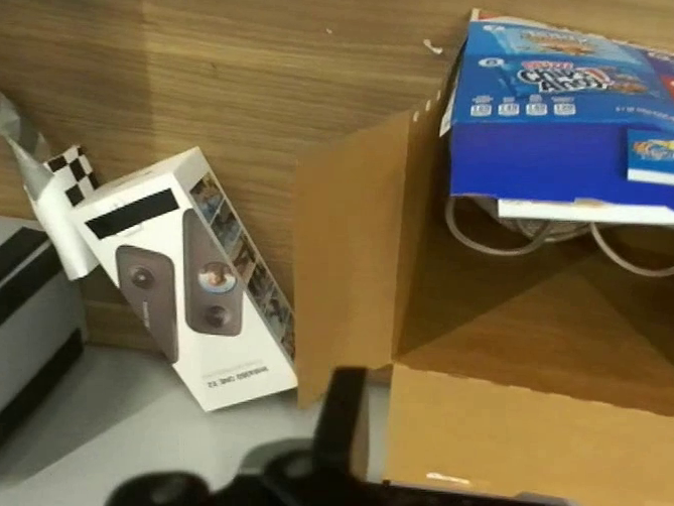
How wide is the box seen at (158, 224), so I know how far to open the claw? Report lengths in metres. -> My estimate is 0.122 metres.
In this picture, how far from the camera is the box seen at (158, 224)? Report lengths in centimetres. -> I'd say 61.9 centimetres.
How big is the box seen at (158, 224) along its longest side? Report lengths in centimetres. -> Maybe 23.4 centimetres.
